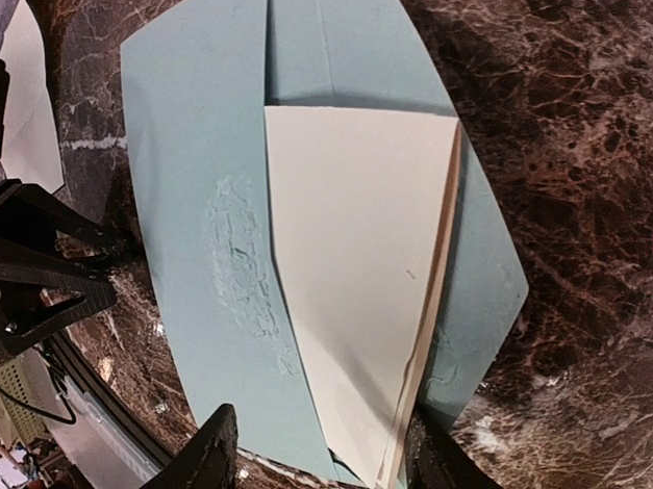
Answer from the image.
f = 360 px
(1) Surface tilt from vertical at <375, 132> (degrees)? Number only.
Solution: 88
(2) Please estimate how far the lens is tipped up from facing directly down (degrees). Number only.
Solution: 31
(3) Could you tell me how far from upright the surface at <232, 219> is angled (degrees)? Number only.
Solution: 88
